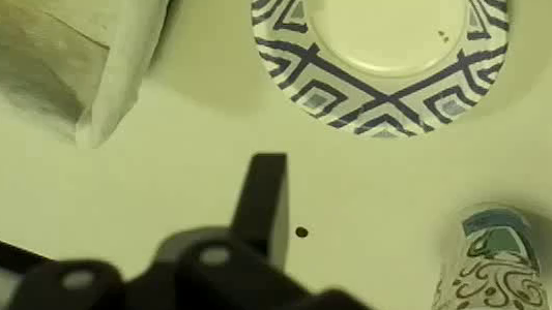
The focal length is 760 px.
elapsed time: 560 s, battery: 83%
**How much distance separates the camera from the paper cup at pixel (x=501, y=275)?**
46.8 cm, roughly.

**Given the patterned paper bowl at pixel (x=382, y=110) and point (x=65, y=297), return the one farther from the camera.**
That would be the patterned paper bowl at pixel (x=382, y=110).

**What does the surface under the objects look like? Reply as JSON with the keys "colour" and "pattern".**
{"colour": "pale yellowish", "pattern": "plain"}

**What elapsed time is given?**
The elapsed time given is 560 s.

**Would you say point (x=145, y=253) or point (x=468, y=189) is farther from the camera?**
Point (x=145, y=253) is the farther one.

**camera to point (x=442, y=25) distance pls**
I'd say 45.4 cm.

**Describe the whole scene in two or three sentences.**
A black gripper reaches in from the bottom over a plain pale surface. At the top is a round plate or bowl with a dark geometric pattern on its rim, and at the lower right is a cup-like item with swirls and a blue-green patch. Part of a pale object with a brownish inside shows at the upper left, and there is a small dark spot near the gripper.

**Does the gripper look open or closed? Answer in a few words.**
It looks closed.

